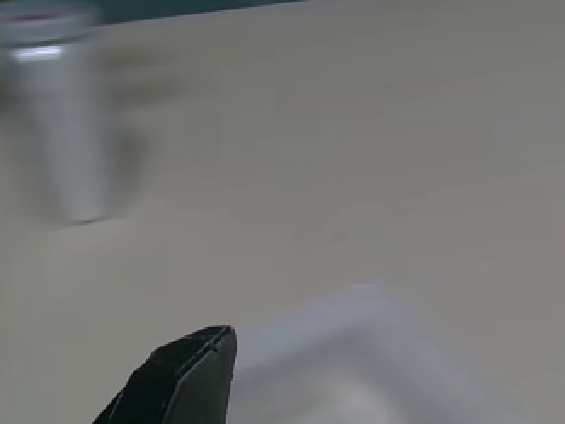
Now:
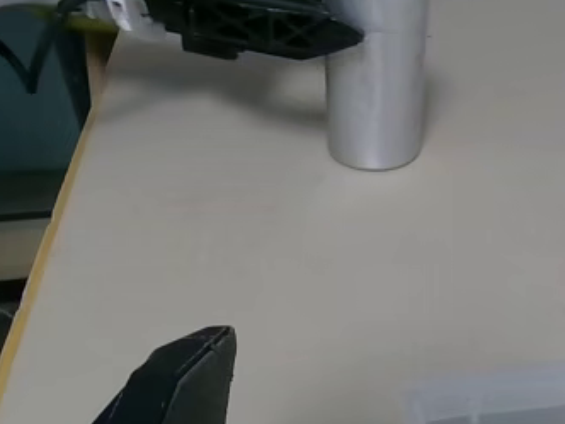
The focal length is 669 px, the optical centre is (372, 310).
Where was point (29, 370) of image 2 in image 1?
out of view
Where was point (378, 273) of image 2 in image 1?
[111, 310]
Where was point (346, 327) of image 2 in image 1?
[88, 363]
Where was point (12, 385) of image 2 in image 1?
out of view
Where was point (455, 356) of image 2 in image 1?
hidden
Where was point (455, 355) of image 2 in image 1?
hidden
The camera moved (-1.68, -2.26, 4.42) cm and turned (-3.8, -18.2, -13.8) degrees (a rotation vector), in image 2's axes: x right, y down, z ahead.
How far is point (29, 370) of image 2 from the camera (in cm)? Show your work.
Same point in image 1: out of view, so can't triangulate
Depth by eye ≈ 23.9 cm
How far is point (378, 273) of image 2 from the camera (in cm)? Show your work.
Same point in image 1: (111, 310)
Lens distortion: small
Corrected for the turn = (111, 310) rotated by (3.8, 18.2, 13.8) degrees = (345, 233)
Shift in y = 233 − 273 = -40 px
Pixels from centre = 233 − 310 = -77 px
Depth = (focal length × move down − pixels from centre × move ahead) ÷ shift = (669 × (-2.26) − (-77) × 4.42) ÷ (-40) = (-1511.94 − (-340.34)) ÷ (-40) = -1171.6 ÷ (-40) = 29.3 cm
